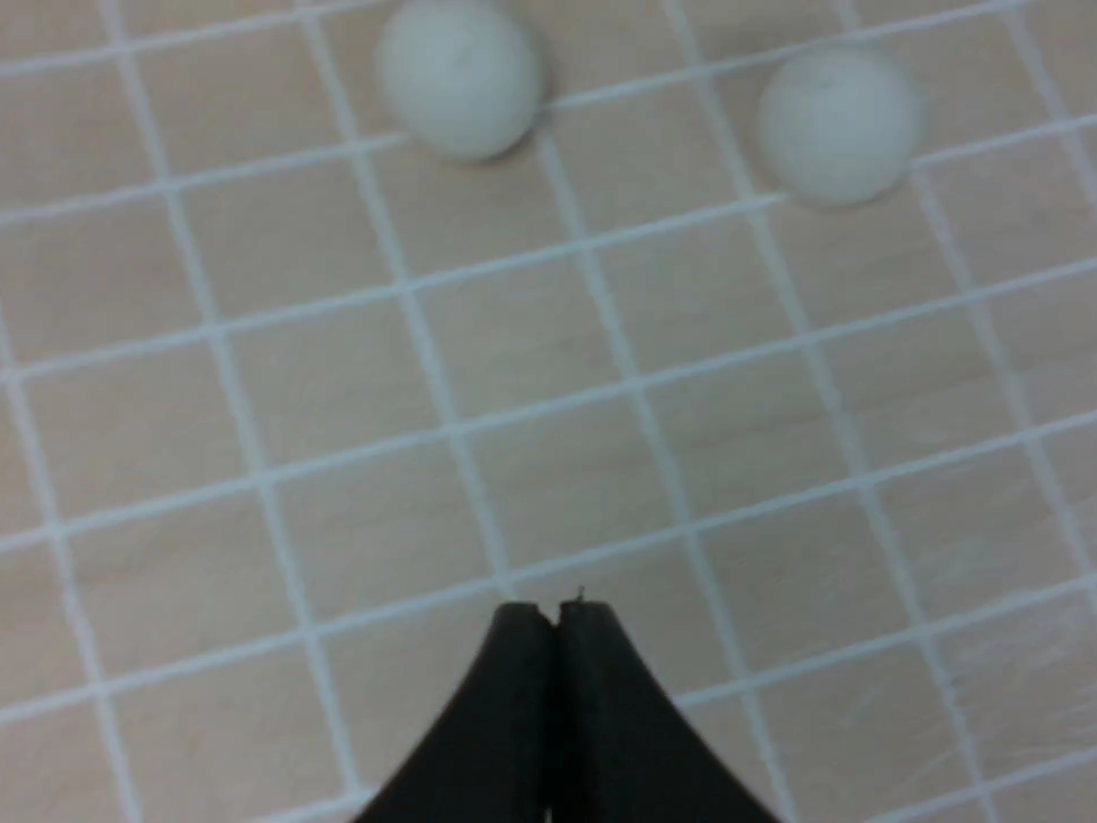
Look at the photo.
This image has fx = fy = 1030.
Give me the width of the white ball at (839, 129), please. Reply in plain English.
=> Maybe 3.9 centimetres.
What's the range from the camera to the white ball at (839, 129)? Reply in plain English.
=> Looks like 24.0 centimetres.
